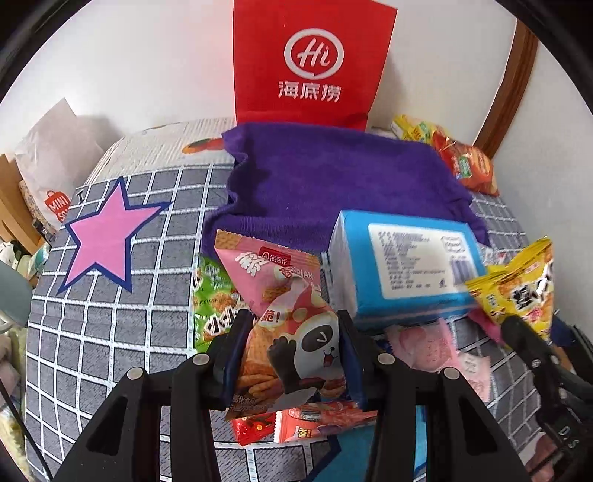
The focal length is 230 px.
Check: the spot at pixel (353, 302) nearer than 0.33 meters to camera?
yes
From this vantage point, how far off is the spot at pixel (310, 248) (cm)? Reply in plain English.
From the viewpoint of this photo, the spot at pixel (310, 248) is 22.3 centimeters away.
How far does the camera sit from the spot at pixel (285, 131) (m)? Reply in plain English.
The spot at pixel (285, 131) has a depth from the camera of 0.321 meters.
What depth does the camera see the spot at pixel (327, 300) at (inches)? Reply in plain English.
The spot at pixel (327, 300) sits 7.9 inches from the camera.
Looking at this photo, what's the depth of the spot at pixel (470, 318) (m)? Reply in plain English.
The spot at pixel (470, 318) appears at a camera distance of 0.192 meters.
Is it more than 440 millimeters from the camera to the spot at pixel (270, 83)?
no
